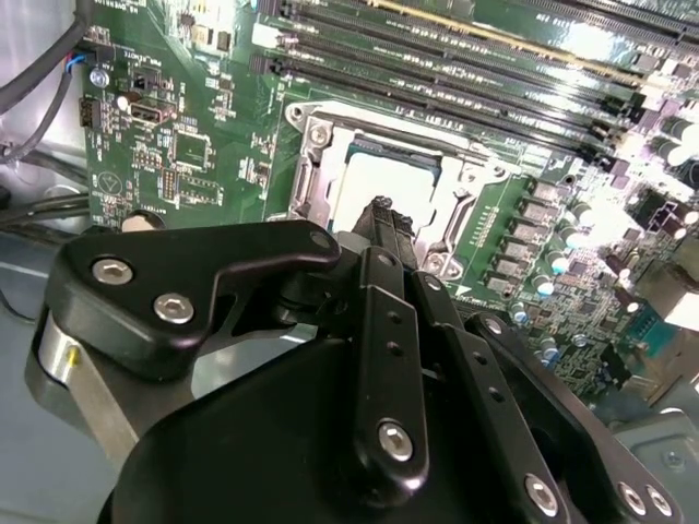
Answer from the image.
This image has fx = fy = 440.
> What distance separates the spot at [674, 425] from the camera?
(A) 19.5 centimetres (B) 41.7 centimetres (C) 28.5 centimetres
A
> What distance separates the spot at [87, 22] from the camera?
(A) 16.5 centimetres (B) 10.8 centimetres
A
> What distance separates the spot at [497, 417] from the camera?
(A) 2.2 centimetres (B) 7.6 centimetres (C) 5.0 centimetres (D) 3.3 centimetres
B
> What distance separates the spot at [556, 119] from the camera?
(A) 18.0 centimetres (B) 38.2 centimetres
A
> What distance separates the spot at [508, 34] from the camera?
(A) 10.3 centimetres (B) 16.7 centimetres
B
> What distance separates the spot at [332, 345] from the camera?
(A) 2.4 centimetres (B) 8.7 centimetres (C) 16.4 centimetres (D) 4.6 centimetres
B
